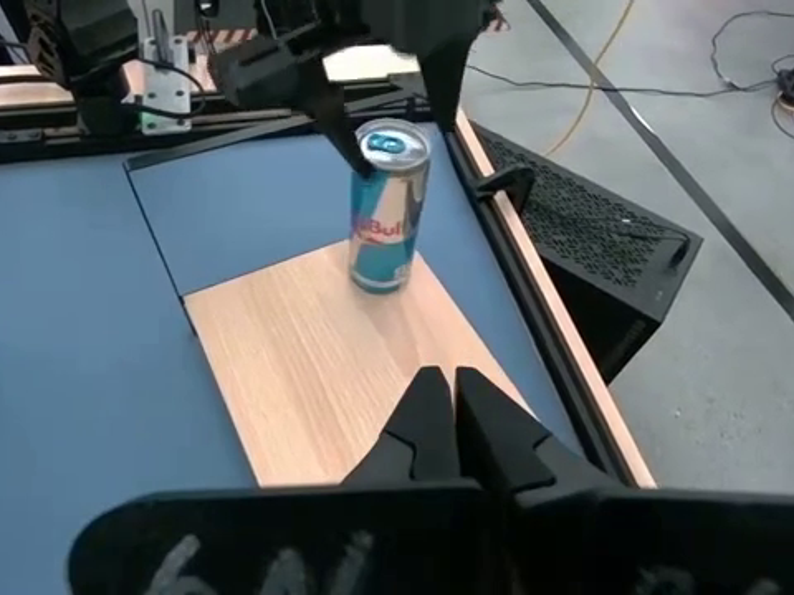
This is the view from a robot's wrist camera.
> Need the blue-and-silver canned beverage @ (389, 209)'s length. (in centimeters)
13.0 cm.
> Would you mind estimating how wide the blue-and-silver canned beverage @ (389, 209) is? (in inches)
1.9 in.
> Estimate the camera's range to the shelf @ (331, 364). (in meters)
0.405 m.
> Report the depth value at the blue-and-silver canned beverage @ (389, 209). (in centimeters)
35.8 cm.
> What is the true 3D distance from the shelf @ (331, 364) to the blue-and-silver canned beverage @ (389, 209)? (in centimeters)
12.6 cm.
